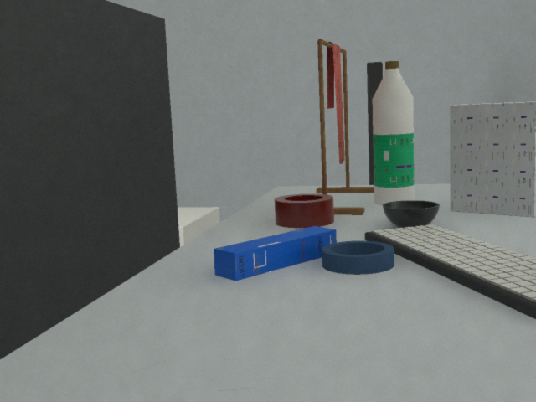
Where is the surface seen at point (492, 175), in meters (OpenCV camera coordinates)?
(0.431, -0.049, 1.220)

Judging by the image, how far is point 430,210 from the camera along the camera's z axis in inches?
43.22

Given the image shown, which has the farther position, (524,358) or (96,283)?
(96,283)

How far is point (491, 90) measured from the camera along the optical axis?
3494 mm

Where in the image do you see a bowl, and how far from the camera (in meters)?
(410, 215), 1.096 meters

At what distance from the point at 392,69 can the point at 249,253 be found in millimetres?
692

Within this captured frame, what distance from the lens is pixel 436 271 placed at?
0.830 m

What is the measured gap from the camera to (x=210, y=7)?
4615 millimetres

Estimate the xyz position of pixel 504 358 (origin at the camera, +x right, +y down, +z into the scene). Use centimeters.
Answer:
(20.7, 13.8, 55.4)

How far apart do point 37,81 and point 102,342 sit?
2.379 feet

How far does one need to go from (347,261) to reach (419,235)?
19.4 cm

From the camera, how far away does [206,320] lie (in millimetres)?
690

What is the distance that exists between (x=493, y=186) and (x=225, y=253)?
2.049ft

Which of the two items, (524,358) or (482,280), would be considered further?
(482,280)

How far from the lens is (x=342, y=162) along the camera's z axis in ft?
4.653

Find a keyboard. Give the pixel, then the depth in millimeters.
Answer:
(467, 263), 815 millimeters

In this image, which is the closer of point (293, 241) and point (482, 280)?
point (482, 280)

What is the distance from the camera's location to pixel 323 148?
129.6 centimetres

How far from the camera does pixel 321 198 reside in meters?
1.207
